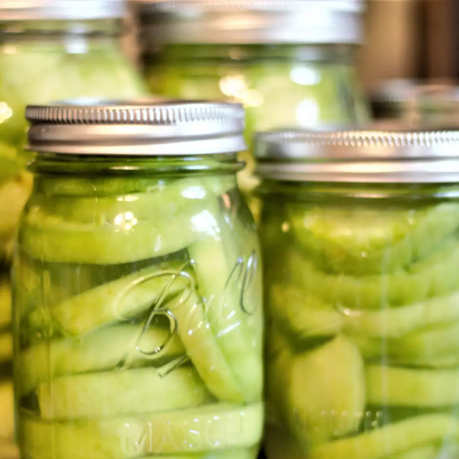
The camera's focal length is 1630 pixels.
Give me the direct distance from the spot at pixel (230, 311) to the sliced green tomato wedge at (140, 435). 5 centimeters
How far apart are the glass mason jar at (136, 312) and the silver metal lid at (382, 157) in real space, point to point? 10 centimeters
Tell me the distance from the camera to the glass mason jar at (136, 312). 53 centimeters
What's the range from the camera to the sliced green tomato wedge at (140, 435)? 54 centimeters
